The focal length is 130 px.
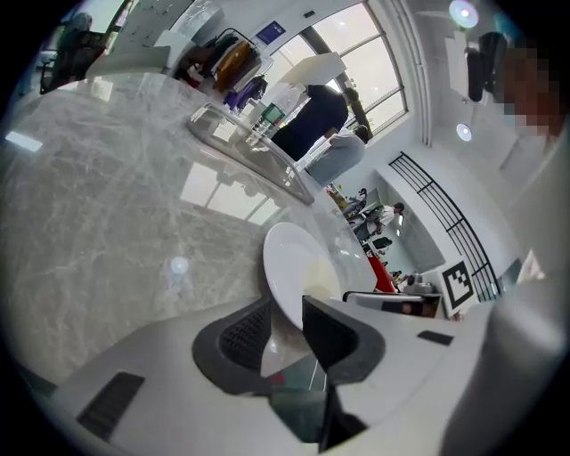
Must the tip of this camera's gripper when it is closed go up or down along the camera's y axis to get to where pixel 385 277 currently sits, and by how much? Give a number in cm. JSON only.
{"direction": "down", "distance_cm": 45.4}

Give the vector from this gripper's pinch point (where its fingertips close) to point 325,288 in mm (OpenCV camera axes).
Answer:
(47, 32, 67)

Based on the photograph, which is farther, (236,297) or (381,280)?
(381,280)

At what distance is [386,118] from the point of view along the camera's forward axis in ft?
9.706

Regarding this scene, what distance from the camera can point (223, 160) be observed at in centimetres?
18.6

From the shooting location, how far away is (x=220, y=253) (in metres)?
0.109

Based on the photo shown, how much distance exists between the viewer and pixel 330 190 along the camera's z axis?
3933 millimetres

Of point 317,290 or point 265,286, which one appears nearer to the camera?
point 265,286

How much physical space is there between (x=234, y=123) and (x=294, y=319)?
47.0 cm

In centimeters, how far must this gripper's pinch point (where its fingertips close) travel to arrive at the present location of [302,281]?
5.7

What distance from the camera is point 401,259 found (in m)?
5.302

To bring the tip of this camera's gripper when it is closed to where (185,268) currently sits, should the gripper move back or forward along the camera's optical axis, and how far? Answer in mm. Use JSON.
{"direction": "back", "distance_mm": 30}

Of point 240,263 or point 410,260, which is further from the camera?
point 410,260

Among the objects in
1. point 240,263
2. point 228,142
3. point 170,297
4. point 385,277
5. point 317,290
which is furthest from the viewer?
point 385,277

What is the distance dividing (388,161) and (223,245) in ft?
19.891

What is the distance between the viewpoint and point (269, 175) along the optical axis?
27.7 centimetres

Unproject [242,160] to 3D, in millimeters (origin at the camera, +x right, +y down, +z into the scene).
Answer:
(-80, -124, 224)

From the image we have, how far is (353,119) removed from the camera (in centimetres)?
291.9

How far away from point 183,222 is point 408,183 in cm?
560.4

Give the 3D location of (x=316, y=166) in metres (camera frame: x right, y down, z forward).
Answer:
(0.354, -0.723, 1.475)

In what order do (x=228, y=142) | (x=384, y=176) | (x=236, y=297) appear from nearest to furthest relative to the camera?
(x=236, y=297) → (x=228, y=142) → (x=384, y=176)

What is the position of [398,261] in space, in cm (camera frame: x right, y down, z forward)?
(549.8, 162.2, 536.5)

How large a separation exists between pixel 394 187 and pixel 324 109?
4.252m

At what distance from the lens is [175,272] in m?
0.074

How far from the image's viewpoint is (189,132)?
155 millimetres

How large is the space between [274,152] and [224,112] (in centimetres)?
21.3

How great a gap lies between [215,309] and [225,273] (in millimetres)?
29
